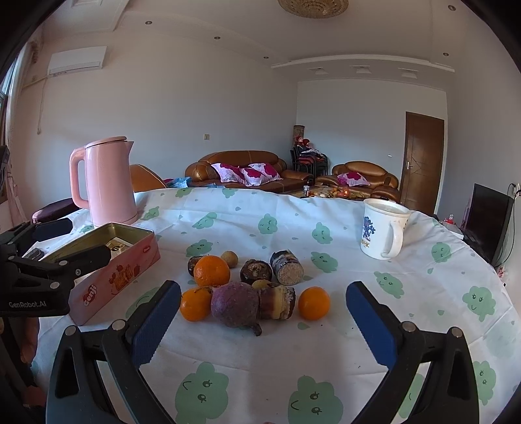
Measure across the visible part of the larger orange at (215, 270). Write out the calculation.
True span ≈ 4.6 cm
Edges: (193, 271), (230, 270)
Span in pixels = √((230 − 193)² + (271 − 270)²) = 37 px
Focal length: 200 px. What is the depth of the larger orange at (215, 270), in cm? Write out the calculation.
Distance = focal length × true span / span in pixels = 200 × 4.6 / 37 = 24.9 cm
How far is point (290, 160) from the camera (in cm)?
445.7
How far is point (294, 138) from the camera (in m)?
4.385
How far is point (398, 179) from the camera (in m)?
3.300
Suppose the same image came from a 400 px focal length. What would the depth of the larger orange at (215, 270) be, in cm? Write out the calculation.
Distance = focal length × true span / span in pixels = 400 × 4.6 / 37 = 49.7 cm
